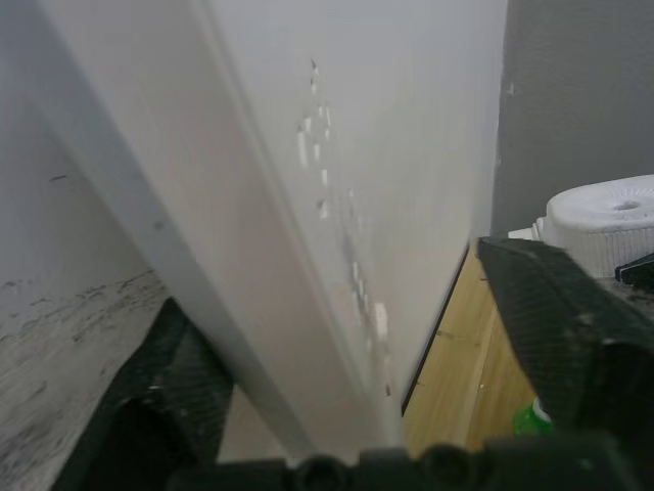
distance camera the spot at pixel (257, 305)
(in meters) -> 0.065 m
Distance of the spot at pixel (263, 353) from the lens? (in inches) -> 2.7 in
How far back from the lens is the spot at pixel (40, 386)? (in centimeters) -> 8.2 cm
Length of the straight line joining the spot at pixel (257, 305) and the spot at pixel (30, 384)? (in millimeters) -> 55 mm
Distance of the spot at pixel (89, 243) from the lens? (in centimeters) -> 8.5 cm
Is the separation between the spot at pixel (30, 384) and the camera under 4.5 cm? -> No
